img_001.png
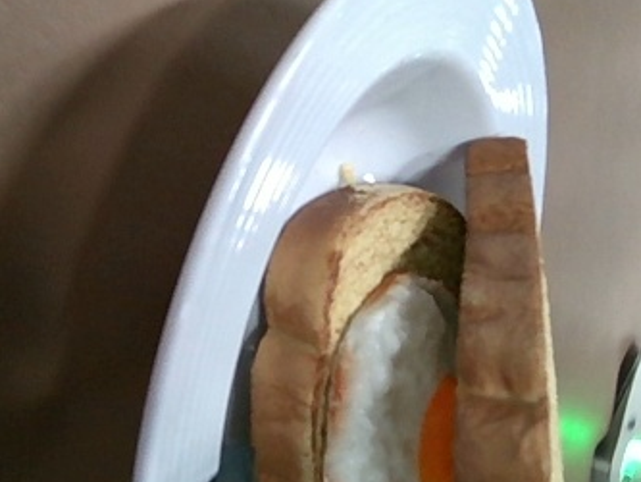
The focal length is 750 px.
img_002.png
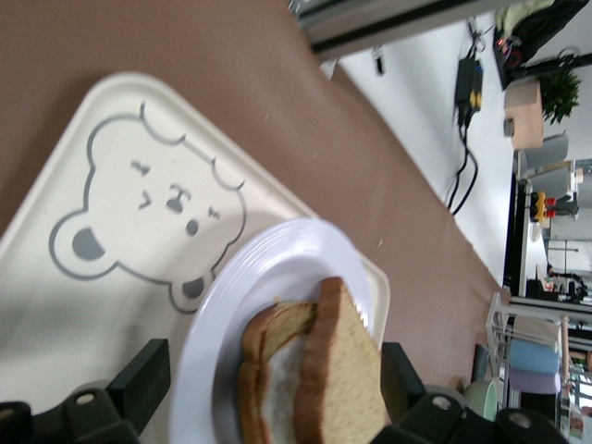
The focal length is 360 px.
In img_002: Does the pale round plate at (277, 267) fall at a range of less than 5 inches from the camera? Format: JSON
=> {"value": false}
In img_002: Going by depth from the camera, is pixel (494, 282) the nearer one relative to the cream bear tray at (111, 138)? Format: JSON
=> {"value": false}
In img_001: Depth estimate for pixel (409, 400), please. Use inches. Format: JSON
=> {"value_in": 7.6}
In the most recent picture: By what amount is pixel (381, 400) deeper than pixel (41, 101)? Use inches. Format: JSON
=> {"value_in": 4.8}
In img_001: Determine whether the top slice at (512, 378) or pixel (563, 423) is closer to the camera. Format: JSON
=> {"value": "top slice at (512, 378)"}
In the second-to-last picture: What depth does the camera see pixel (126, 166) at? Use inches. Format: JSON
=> {"value_in": 6.2}
